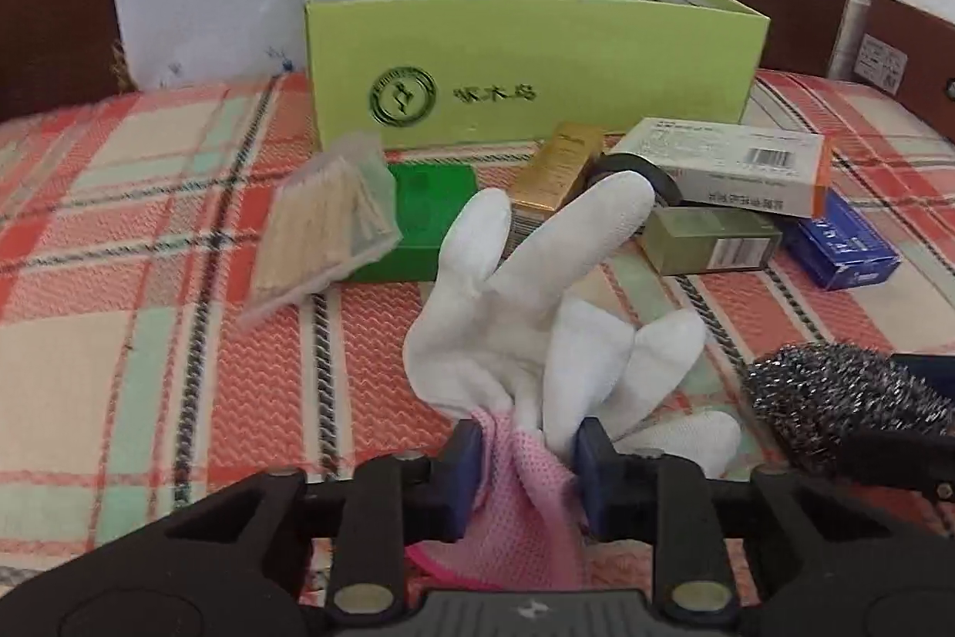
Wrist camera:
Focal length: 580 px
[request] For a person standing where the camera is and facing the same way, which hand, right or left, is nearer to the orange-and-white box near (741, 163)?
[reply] right
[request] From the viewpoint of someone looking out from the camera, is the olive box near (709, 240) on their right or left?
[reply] right
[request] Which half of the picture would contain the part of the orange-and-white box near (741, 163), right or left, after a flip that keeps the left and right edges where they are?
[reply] right
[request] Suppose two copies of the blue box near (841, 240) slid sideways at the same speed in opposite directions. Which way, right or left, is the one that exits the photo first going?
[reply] right
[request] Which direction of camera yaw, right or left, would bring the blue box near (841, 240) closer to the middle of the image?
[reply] right
